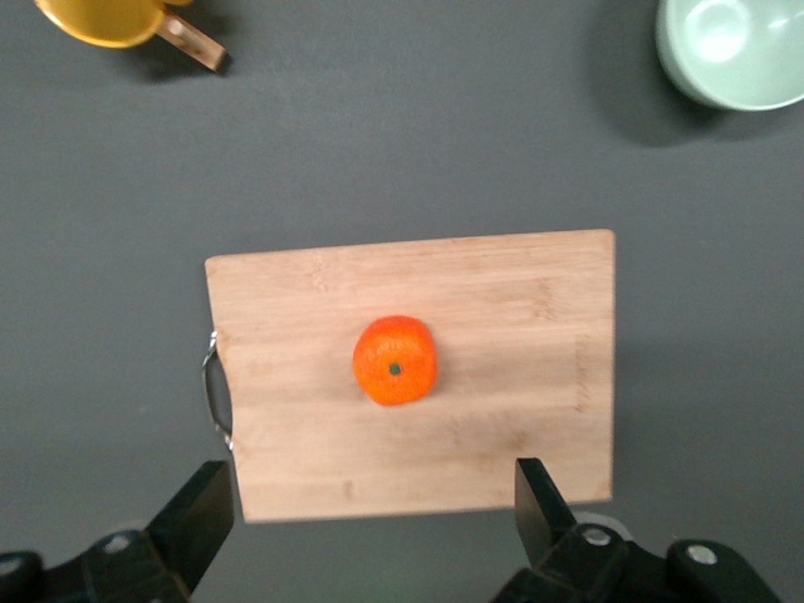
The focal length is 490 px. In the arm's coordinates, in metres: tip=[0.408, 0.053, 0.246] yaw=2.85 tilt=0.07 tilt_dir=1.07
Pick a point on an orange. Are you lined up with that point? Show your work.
Orange: pixel (395, 363)
Spot straight below the gripper: (395, 351)
Offset right in the image ≈ 0.000 m
Offset up in the image ≈ -0.008 m
Image right, in the arm's axes = (cos(yaw), sin(yaw)) = (cos(2.85), sin(2.85)) = (-0.958, 0.287)
Image up, in the arm's axes = (-sin(yaw), cos(yaw)) = (-0.287, -0.958)
Move = offset right × image right + offset up × image up = 0.000 × (-0.958, 0.287) + (-0.008) × (-0.287, -0.958) = (0.002, 0.008) m
Target = tip + move = (0.408, 0.053) + (0.002, 0.008) = (0.410, 0.061) m
Length of the move = √(0.002² + 0.008²) = 0.008 m
Lined up (within 0.02 m)? 0.008 < 0.02, so yes
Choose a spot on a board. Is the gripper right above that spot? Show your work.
Board: pixel (515, 307)
Spot straight below the gripper: (395, 351)
Offset right in the image ≈ 0.098 m
Offset up in the image ≈ 0.023 m
Image right, in the arm's axes = (cos(yaw), sin(yaw)) = (cos(2.85), sin(2.85)) = (-0.958, 0.287)
Image up, in the arm's axes = (-sin(yaw), cos(yaw)) = (-0.287, -0.958)
Move = offset right × image right + offset up × image up = 0.098 × (-0.958, 0.287) + 0.023 × (-0.287, -0.958) = (-0.100, 0.006) m
Target = tip + move = (0.408, 0.053) + (-0.100, 0.006) = (0.308, 0.059) m
Length of the move = √((-0.100)² + 0.006²) = 0.100 m
Lined up (within 0.02 m)? 0.100 ≥ 0.02, so no
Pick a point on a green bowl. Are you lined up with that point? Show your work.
Green bowl: pixel (733, 53)
Spot straight below the gripper: (395, 351)
Offset right in the image ≈ 0.257 m
Offset up in the image ≈ 0.214 m
Image right, in the arm's axes = (cos(yaw), sin(yaw)) = (cos(2.85), sin(2.85)) = (-0.958, 0.287)
Image up, in the arm's axes = (-sin(yaw), cos(yaw)) = (-0.287, -0.958)
Move = offset right × image right + offset up × image up = 0.257 × (-0.958, 0.287) + 0.214 × (-0.287, -0.958) = (-0.308, -0.131) m
Target = tip + move = (0.408, 0.053) + (-0.308, -0.131) = (0.100, -0.078) m
Length of the move = √((-0.308)² + (-0.131)²) = 0.335 m
Lined up (within 0.02 m)? 0.335 ≥ 0.02, so no
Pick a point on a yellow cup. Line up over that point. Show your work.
Yellow cup: pixel (113, 24)
Spot straight below the gripper: (395, 351)
Offset right in the image ≈ -0.176 m
Offset up in the image ≈ 0.222 m
Image right, in the arm's axes = (cos(yaw), sin(yaw)) = (cos(2.85), sin(2.85)) = (-0.958, 0.287)
Image up, in the arm's axes = (-sin(yaw), cos(yaw)) = (-0.287, -0.958)
Move = offset right × image right + offset up × image up = -0.176 × (-0.958, 0.287) + 0.222 × (-0.287, -0.958) = (0.105, -0.263) m
Target = tip + move = (0.408, 0.053) + (0.105, -0.263) = (0.513, -0.210) m
Length of the move = √(0.105² + (-0.263)²) = 0.283 m
Already lined up (within 0.02 m)? 0.283 ≥ 0.02, so no
